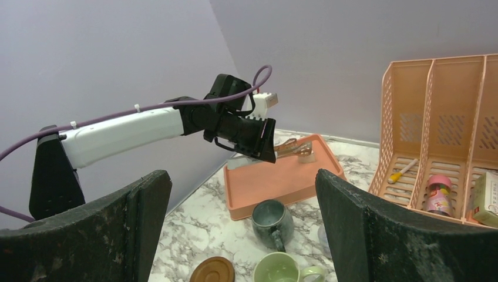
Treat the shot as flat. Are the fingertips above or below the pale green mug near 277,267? Above.
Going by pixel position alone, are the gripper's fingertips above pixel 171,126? No.
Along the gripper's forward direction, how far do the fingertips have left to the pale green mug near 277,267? 0.05 m.
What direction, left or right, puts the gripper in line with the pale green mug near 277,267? Right.
